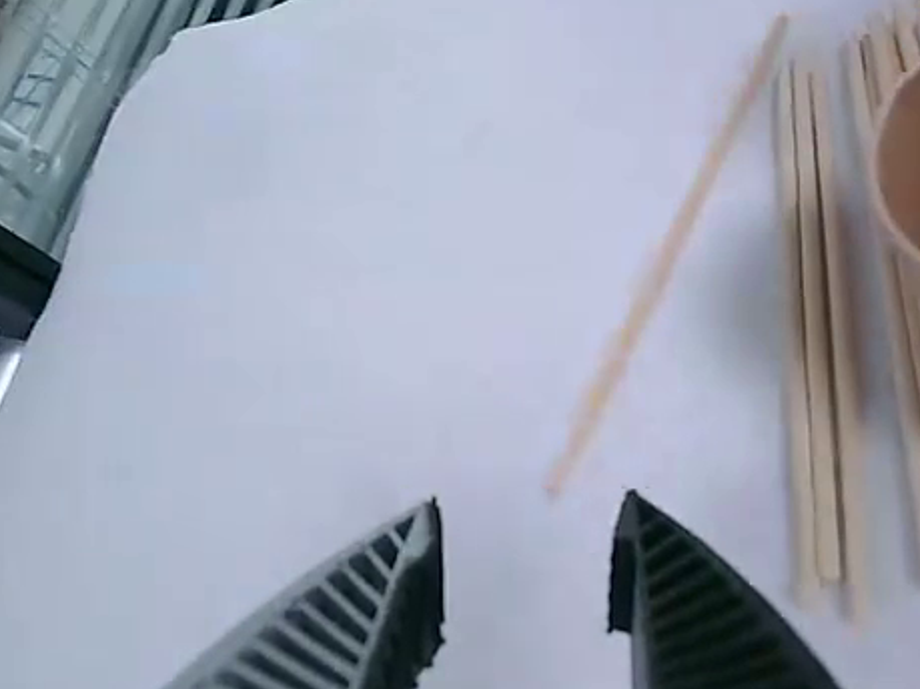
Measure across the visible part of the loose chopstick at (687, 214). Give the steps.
Physical size ≈ 18.8 cm
Endpoints: (549, 495), (785, 17)
Size in the image = √((785 − 549)² + (495 − 17)²) = 533 px
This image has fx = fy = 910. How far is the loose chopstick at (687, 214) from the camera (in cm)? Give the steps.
Distance = focal length × physical size ÷ size in the image = 910 × 18.8 ÷ 533 = 32.1 cm
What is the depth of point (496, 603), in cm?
27.8
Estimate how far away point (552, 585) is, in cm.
27.4
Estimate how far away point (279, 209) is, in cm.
40.1
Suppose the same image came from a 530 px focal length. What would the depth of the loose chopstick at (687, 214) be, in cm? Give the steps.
Distance = focal length × physical size ÷ size in the image = 530 × 18.8 ÷ 533 = 18.7 cm
